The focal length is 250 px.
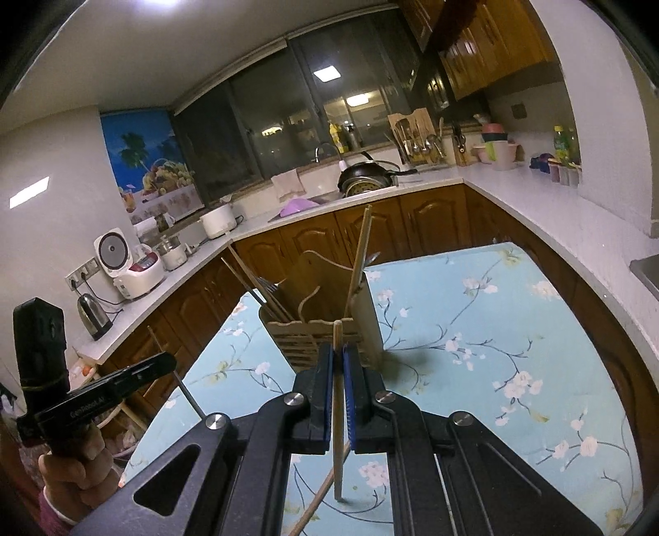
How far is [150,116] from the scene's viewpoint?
1464 millimetres

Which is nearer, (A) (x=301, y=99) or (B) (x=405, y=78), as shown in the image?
(B) (x=405, y=78)

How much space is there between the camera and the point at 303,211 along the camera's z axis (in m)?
1.42

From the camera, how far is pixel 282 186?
5.998 ft

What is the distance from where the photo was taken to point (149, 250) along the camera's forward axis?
4.466ft

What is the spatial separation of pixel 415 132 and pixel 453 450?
164.8cm

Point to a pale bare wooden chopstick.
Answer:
[338, 412]

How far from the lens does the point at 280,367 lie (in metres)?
0.43

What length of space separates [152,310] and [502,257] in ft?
4.21

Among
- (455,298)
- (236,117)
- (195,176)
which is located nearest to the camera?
(455,298)

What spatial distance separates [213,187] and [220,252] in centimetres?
109.3

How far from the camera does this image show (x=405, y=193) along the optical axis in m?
1.20

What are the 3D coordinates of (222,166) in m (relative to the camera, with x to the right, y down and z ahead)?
(-1.027, -1.063, 1.993)

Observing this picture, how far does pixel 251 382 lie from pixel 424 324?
1.058 feet

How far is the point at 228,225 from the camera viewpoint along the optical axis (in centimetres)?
176.7

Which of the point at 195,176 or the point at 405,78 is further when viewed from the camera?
the point at 195,176

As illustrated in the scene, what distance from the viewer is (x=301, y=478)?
0.781ft

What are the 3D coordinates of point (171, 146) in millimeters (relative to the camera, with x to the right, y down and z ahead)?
(-1525, -1269, 1768)
